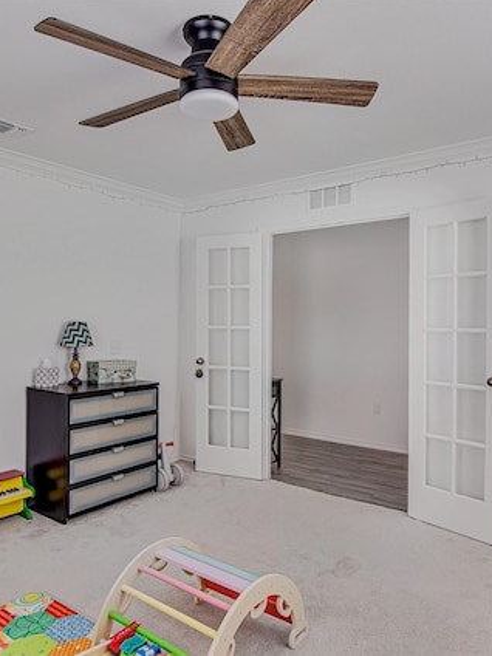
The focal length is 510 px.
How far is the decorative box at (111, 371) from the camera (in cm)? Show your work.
Endpoints: (85, 372), (137, 370)
Real size ≈ 40.0 cm
Size in pixels = √((137 − 85)² + (372 − 370)²) = 52 px
Depth = focal length × real size ÷ size in pixels = 510 × 40.0 ÷ 52 = 392.3 cm
